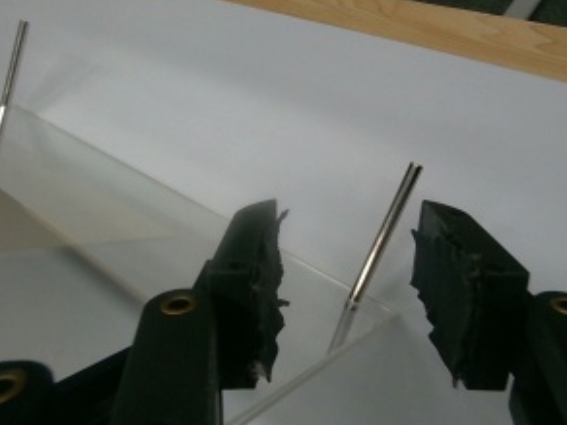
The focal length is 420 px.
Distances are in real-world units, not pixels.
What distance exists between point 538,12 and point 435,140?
4.360 ft

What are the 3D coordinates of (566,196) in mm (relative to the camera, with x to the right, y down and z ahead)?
(141, -8, 202)

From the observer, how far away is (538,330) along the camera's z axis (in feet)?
0.205

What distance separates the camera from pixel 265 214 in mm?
98

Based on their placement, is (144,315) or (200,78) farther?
(200,78)

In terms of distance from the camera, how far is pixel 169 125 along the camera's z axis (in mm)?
299

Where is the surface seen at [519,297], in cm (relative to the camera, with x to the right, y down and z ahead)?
(4.0, 1.5, 7.0)

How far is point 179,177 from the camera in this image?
0.879ft

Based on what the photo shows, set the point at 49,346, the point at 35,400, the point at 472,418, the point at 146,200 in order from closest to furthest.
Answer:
the point at 35,400 → the point at 472,418 → the point at 49,346 → the point at 146,200

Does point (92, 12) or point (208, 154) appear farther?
point (92, 12)

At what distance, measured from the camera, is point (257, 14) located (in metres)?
0.355

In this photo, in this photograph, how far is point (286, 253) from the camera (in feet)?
0.723

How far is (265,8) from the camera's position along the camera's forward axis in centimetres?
39.5

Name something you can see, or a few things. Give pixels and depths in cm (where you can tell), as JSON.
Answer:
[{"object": "pin", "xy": [377, 255]}, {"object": "plate", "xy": [187, 226], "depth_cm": 24.5}]

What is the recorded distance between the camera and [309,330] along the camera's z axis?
0.636ft

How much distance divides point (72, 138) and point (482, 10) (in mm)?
1367

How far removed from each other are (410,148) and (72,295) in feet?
0.673

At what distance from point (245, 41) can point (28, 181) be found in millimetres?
188
